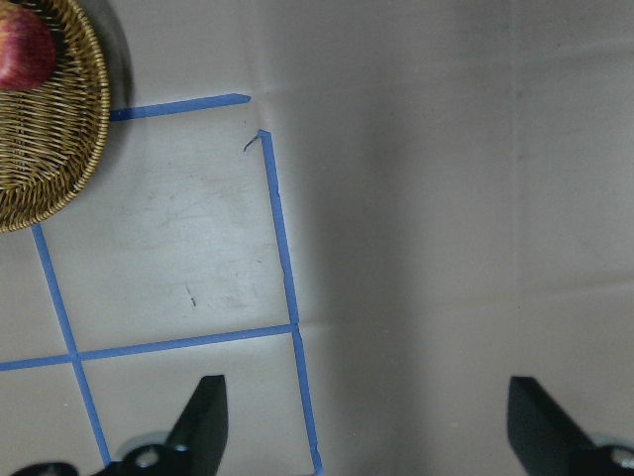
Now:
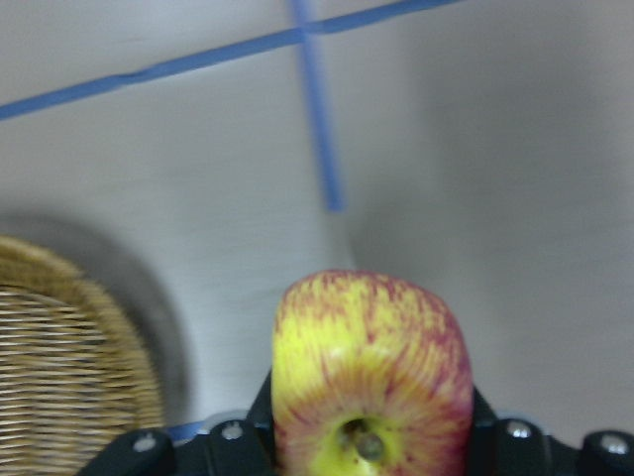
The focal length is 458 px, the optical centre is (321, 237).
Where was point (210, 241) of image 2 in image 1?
out of view
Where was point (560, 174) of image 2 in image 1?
out of view
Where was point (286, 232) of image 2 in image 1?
out of view
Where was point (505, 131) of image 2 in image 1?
out of view
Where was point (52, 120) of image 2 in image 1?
out of view
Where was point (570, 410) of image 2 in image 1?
[479, 134]
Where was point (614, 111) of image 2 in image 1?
out of view
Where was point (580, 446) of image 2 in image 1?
on the gripper
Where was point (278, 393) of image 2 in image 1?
moved
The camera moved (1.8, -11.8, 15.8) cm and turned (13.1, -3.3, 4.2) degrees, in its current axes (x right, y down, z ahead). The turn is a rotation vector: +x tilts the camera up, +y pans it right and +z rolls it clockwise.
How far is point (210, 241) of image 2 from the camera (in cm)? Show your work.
Match in image 1: out of view, so can't triangulate
Estimated depth ≈ 29.0 cm
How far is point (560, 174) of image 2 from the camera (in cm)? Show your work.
Match in image 1: out of view, so can't triangulate
Estimated depth ≈ 28.7 cm
